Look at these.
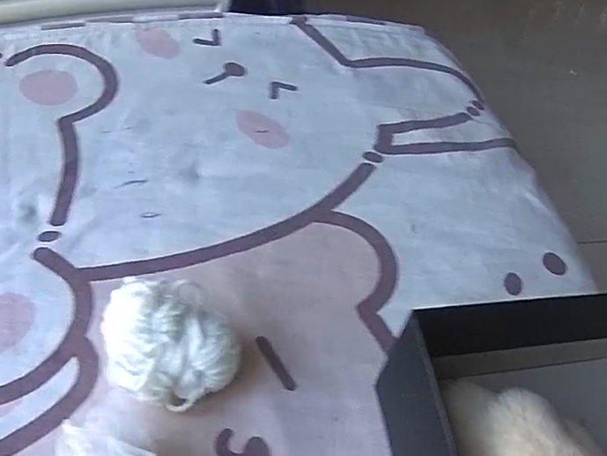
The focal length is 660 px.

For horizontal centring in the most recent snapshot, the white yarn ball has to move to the right.
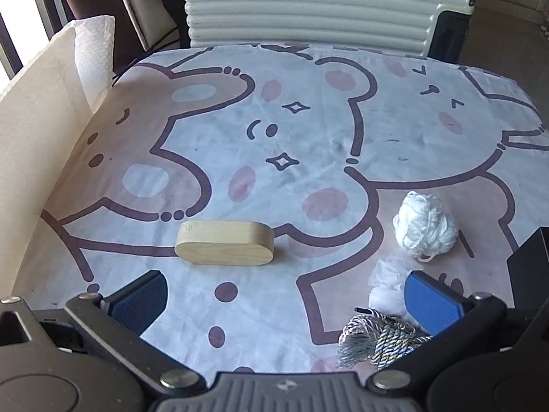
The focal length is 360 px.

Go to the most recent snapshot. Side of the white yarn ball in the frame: right.
